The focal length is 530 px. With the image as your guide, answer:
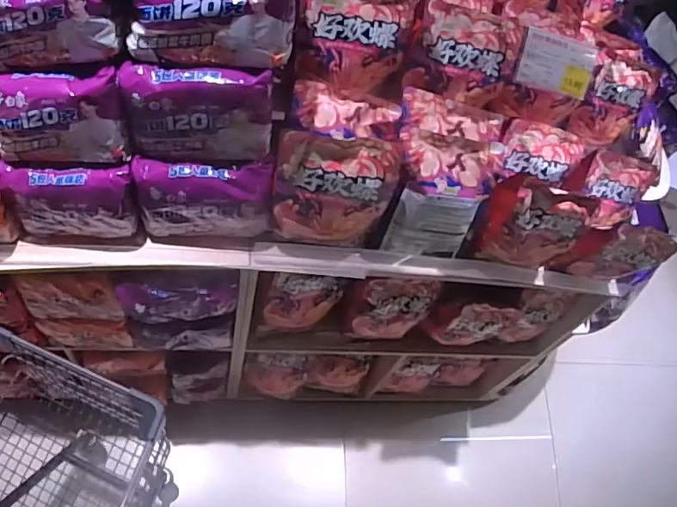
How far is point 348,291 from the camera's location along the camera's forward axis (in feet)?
3.714

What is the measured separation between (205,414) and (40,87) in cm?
118.7

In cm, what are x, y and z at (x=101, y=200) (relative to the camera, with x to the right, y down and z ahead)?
(-35.0, -9.0, 74.4)

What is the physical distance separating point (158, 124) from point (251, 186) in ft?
0.557

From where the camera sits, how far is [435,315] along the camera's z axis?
113.9 centimetres

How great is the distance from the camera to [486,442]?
5.378 feet

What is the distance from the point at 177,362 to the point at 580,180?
0.979 metres

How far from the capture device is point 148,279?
89.6 cm

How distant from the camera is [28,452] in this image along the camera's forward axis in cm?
88.6

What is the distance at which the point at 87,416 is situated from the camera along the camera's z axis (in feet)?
3.082

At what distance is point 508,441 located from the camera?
166.1cm

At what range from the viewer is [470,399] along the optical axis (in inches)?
64.52

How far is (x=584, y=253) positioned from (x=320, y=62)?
0.561 metres

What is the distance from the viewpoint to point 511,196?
830mm

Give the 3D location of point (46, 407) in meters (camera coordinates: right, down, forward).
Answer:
(-0.591, 0.305, 0.929)

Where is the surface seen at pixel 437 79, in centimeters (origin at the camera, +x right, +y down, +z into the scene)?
(17.1, -28.4, 82.6)
